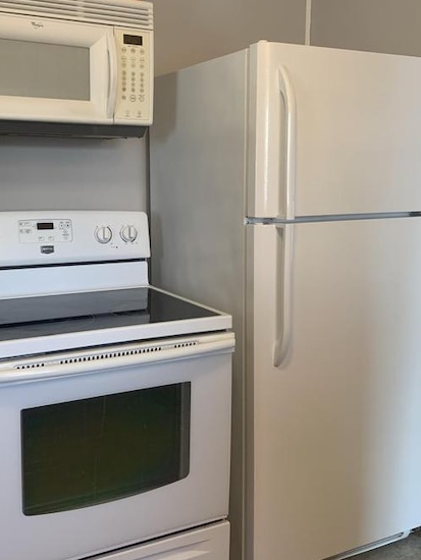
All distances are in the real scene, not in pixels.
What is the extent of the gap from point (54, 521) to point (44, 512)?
0.12 ft

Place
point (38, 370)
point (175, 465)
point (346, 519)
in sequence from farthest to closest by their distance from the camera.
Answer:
point (346, 519) → point (175, 465) → point (38, 370)

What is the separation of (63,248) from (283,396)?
2.68 ft

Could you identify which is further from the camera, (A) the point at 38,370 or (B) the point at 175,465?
(B) the point at 175,465

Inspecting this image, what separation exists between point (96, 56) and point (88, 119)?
186 millimetres

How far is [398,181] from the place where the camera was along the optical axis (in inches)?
82.8

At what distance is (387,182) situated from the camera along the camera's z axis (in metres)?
2.08

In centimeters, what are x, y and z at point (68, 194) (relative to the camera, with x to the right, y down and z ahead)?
(-50, -30, 236)

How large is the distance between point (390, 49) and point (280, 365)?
1.29 meters

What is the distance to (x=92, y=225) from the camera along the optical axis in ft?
7.17

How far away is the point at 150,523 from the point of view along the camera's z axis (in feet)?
5.98

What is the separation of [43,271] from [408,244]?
115 cm

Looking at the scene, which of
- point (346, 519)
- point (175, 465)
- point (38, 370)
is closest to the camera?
point (38, 370)

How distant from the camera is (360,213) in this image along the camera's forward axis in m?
2.04

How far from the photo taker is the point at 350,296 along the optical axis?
206cm

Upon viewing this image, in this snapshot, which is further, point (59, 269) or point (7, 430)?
point (59, 269)

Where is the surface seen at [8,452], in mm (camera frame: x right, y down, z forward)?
(-473, 405, 1582)

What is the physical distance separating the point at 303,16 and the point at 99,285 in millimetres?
1478

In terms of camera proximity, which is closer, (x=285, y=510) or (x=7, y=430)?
(x=7, y=430)

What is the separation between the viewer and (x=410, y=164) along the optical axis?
2.12 meters

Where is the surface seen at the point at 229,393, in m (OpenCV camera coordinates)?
(0.05, 0.32, 1.90)

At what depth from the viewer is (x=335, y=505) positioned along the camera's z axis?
2.16m

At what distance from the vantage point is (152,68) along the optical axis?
2053mm
